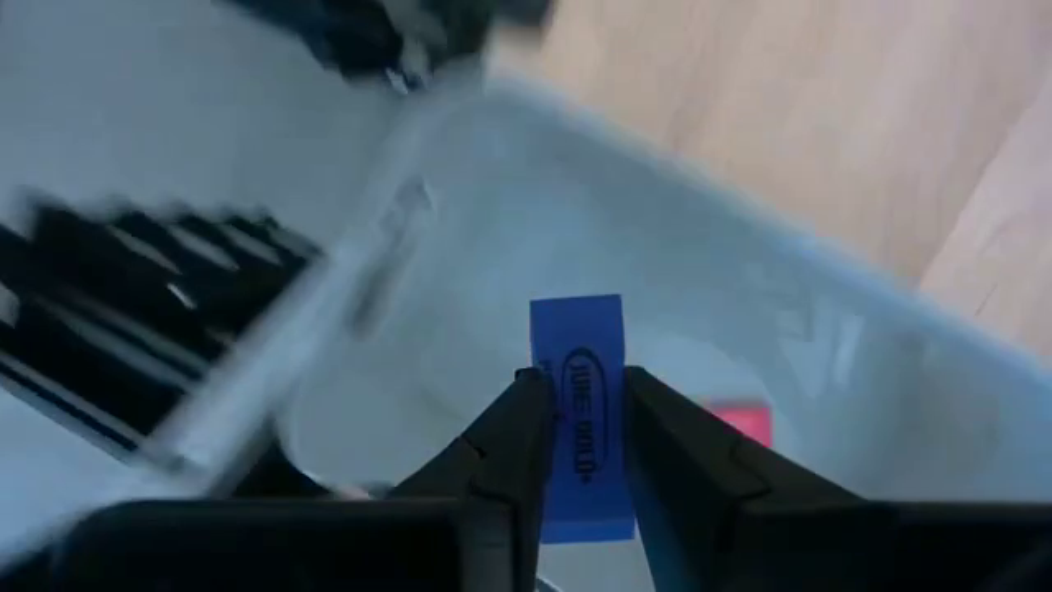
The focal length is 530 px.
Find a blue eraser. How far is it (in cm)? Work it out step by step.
Location: (576, 323)
Endpoints: (576, 299), (588, 540)
Size in pixels = √((588 - 576)² + (540 - 299)²) = 241 px
Actual size ≈ 4.4 cm
Distance from the camera = focal length × actual size / size in pixels = 530 × 4.4 / 241 = 9.7 cm
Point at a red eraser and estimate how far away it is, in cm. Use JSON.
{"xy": [750, 416], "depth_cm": 20.8}
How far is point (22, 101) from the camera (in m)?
0.284
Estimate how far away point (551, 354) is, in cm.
10.3
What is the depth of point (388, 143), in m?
0.232
